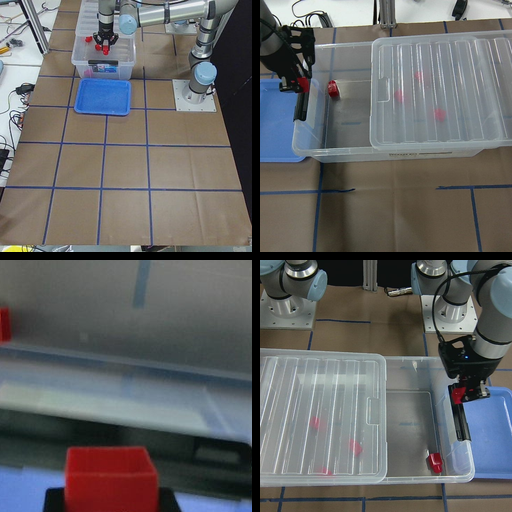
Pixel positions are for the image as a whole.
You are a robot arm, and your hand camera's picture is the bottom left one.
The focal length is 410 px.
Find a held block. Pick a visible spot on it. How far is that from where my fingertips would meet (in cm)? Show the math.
Where the fingertips would meet: pixel (112, 509), depth: about 16.0 cm
Held block: pixel (110, 501), depth: about 14.2 cm
Ahead = object depth - fingertip depth = 14.2 - 16.0 = -1.8 cm
Right of the fingertips: about -0.2 cm
Down from the fingertips: about -0.9 cm
Total distance = sqrt(ahead^2 + right^2 + down^2) = sqrt((-1.8)^2 + (-0.2)^2 + (-0.9)^2) = 2.0 cm
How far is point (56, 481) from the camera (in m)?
0.397
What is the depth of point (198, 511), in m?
0.393
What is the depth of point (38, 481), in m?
0.400
